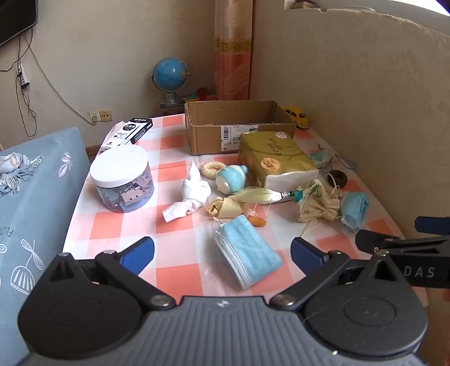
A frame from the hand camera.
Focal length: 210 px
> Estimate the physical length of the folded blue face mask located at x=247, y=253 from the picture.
0.081 m
